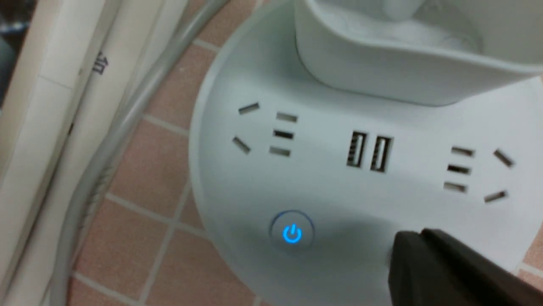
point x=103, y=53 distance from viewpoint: 0.165 meters
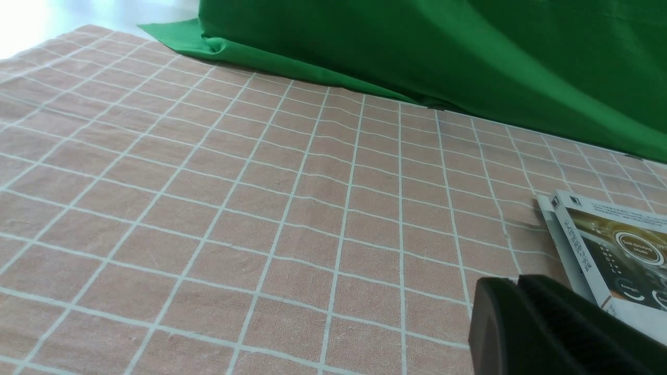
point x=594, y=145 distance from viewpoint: 0.633 meters
